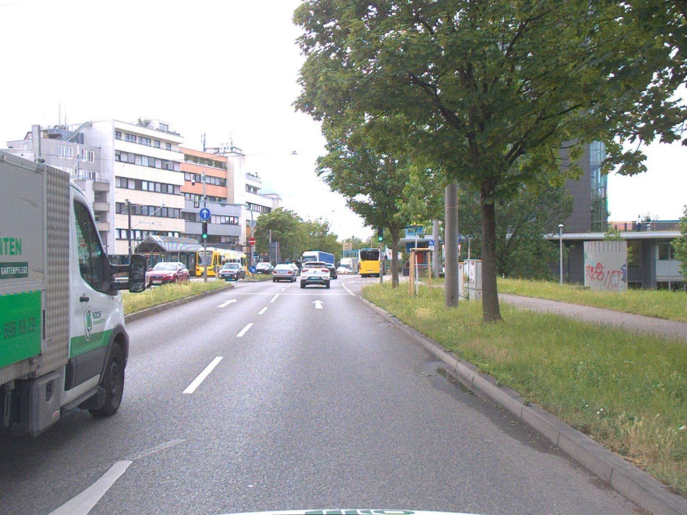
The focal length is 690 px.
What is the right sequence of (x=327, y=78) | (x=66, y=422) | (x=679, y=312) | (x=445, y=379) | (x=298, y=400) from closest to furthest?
(x=66, y=422), (x=298, y=400), (x=445, y=379), (x=327, y=78), (x=679, y=312)

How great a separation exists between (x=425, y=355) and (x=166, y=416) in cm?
545

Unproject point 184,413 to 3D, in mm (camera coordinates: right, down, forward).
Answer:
(-1612, 1506, 6987)

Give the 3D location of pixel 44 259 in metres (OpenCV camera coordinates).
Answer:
(-2.13, 0.01, 4.88)

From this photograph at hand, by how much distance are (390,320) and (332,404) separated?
10.5 meters

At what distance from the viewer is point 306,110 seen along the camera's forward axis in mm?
15018

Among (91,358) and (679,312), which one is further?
(679,312)

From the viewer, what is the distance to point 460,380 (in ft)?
31.7

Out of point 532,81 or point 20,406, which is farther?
point 532,81

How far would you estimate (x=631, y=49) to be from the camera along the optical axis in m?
6.59

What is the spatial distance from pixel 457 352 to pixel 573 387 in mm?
3488

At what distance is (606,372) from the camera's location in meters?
7.61

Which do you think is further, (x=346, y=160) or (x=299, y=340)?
(x=346, y=160)

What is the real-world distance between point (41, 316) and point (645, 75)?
20.2 feet

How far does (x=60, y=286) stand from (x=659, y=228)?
6664 centimetres

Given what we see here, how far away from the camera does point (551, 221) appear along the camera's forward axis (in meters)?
53.0

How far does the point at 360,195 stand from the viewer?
99.8ft

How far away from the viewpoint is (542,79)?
12.6 meters

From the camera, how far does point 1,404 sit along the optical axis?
413 cm

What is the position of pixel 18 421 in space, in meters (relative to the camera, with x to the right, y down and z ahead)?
(-2.05, 0.99, 4.31)

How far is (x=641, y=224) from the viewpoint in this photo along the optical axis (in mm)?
71612

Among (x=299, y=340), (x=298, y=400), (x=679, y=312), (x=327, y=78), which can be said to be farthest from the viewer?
(x=679, y=312)

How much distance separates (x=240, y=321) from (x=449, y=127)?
691 centimetres
